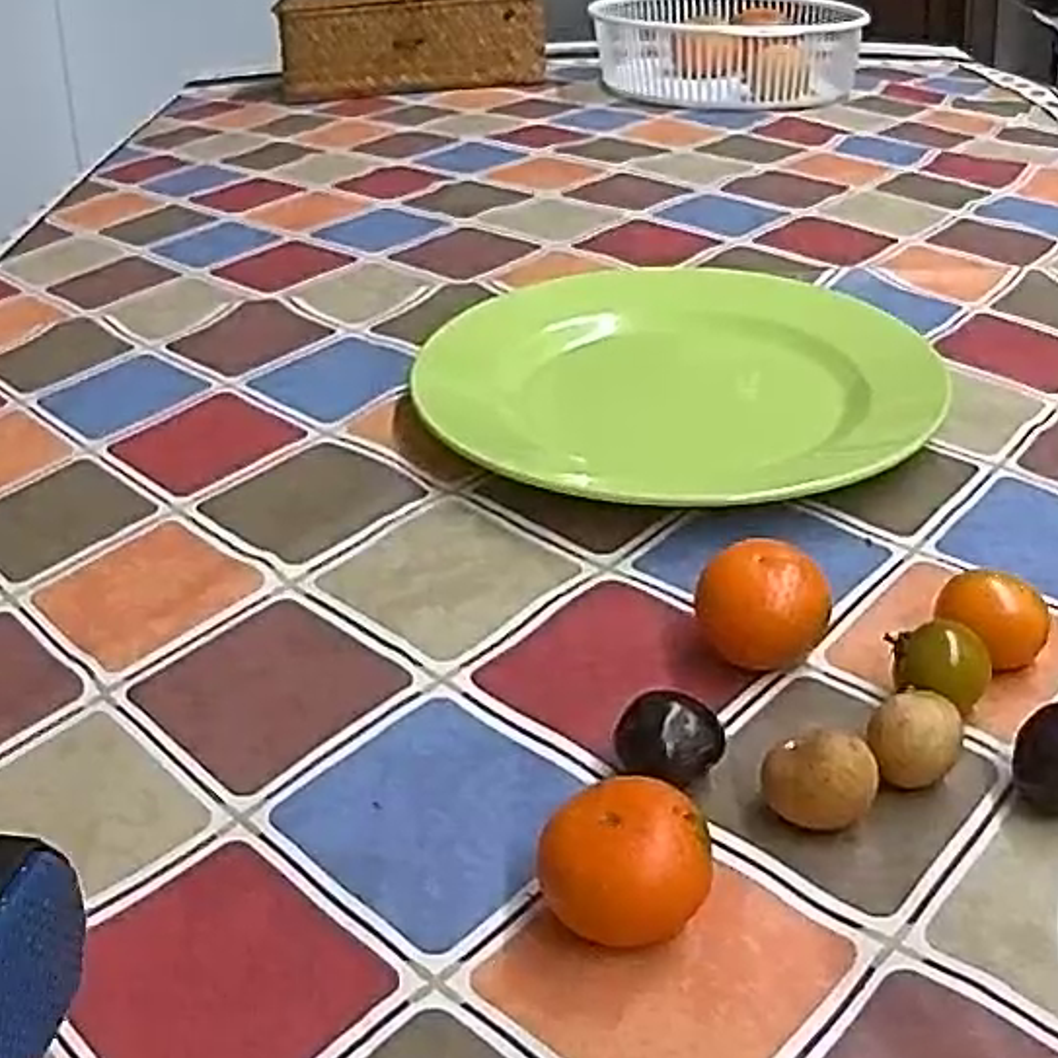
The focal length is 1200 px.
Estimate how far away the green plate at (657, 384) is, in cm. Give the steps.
True size ≈ 21.9 cm
Opposite edges: (412, 386), (949, 386)
Apparent size = 949 - 412 = 537 px
Depth = focal length · true size / apparent size = 1200 · 21.9 / 537 = 48.9 cm
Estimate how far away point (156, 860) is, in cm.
29.0
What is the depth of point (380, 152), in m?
0.893
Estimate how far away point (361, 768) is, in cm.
32.0
